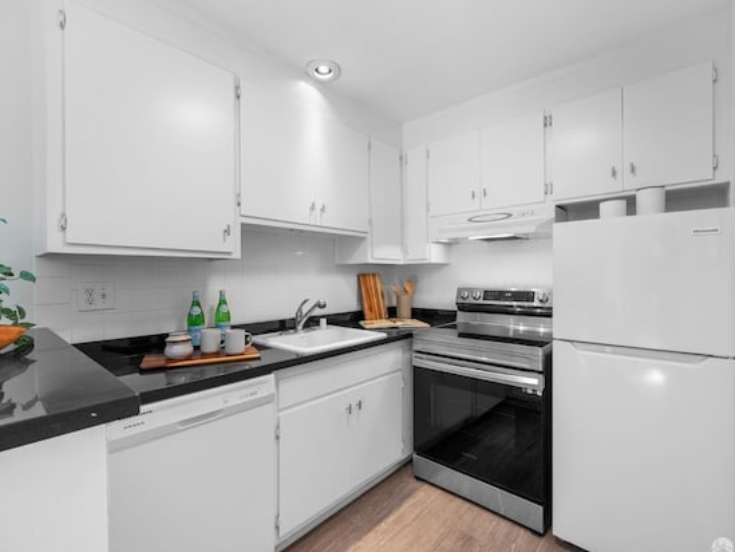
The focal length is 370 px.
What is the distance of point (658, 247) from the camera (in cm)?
147

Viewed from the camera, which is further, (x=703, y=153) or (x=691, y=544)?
(x=703, y=153)

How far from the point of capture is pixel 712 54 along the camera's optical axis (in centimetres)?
168

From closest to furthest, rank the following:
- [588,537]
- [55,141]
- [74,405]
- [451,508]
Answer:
[74,405]
[55,141]
[588,537]
[451,508]

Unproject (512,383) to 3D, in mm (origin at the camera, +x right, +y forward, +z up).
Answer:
(719, 1843, -535)

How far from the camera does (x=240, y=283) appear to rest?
2.17 meters

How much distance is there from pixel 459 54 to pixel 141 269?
1969 mm

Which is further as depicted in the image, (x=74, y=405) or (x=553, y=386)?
(x=553, y=386)

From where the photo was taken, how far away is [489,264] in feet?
8.64

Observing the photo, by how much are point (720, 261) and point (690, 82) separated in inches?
37.0

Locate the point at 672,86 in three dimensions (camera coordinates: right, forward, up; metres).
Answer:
(1.45, 1.76, 0.90)

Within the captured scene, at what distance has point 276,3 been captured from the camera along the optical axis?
64.7 inches

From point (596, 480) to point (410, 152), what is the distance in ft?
7.47

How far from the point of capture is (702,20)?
5.60 feet

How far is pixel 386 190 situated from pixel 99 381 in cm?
225

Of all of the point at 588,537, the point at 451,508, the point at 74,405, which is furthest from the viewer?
the point at 451,508

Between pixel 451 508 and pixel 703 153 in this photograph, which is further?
pixel 451 508

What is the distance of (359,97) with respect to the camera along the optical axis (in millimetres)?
2458

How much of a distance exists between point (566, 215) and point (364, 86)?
149 centimetres

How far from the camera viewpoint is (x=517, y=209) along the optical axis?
225cm

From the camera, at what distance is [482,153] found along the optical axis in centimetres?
241

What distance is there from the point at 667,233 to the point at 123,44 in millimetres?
2237

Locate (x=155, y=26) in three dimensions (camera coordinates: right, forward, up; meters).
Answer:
(-0.88, 1.57, 1.04)
